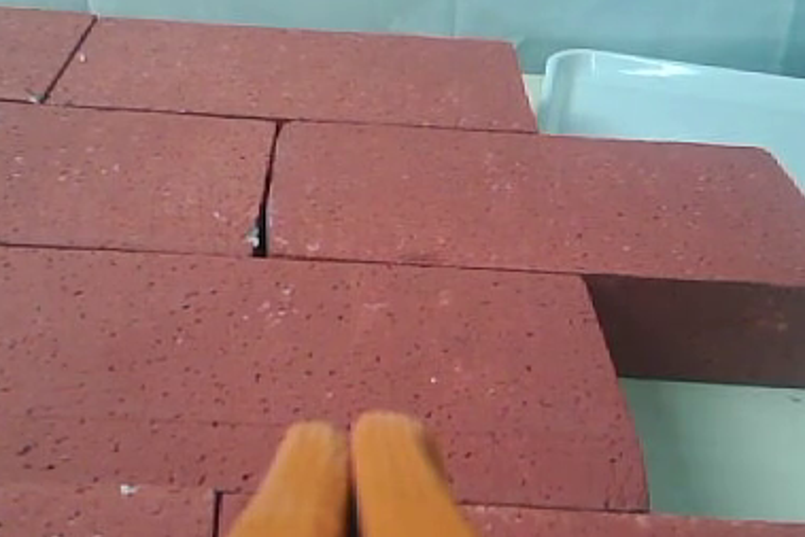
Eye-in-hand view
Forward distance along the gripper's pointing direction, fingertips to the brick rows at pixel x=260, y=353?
209 mm

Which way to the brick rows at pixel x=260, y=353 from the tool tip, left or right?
left

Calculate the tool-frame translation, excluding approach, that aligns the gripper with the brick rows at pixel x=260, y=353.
left: 30 mm, down: 90 mm

